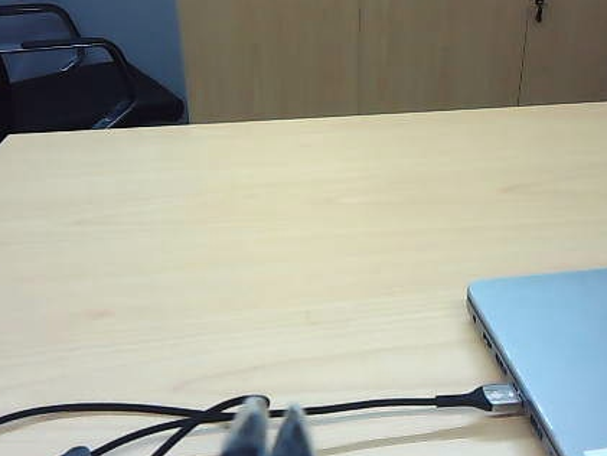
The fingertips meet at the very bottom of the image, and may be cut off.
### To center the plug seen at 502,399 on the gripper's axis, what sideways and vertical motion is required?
Move the gripper 8.9 centimetres to the right and 17.1 centimetres down.

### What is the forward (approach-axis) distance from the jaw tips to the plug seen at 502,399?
The plug seen at 502,399: 16.1 centimetres.

